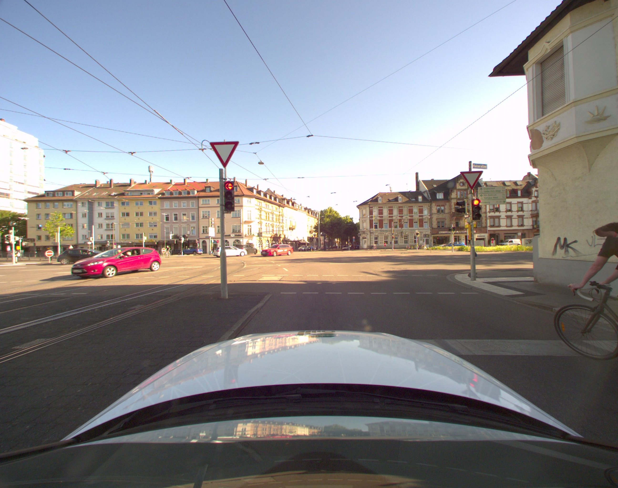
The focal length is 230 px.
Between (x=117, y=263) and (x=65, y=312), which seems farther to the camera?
(x=117, y=263)

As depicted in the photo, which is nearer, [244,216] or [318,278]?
[318,278]

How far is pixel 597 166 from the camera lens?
5952 millimetres

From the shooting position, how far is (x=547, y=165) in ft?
23.2

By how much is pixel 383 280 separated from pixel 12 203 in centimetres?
12043

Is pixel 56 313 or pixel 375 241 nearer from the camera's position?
pixel 56 313

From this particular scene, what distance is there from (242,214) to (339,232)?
28313mm

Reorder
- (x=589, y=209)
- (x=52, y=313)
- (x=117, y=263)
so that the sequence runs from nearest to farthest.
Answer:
(x=52, y=313)
(x=589, y=209)
(x=117, y=263)

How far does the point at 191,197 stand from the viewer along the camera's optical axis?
57958 mm

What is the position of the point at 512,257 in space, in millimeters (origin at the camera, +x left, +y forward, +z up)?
(-16704, 19447, -1249)

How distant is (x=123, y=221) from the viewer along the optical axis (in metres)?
58.5

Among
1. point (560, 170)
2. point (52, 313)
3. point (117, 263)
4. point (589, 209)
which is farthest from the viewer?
point (117, 263)

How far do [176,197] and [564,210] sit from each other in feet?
219

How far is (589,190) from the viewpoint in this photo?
6147mm

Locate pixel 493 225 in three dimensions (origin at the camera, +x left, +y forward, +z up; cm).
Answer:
(-4462, 5737, 434)

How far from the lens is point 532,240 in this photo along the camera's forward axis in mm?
7734

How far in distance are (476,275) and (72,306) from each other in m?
13.7

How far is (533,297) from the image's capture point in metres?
6.01

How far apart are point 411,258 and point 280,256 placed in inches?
580

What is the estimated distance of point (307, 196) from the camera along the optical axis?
1979 centimetres

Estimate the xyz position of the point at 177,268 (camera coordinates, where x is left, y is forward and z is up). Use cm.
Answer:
(896, 1529, -167)

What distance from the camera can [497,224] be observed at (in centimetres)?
5708

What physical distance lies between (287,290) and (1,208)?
383 feet
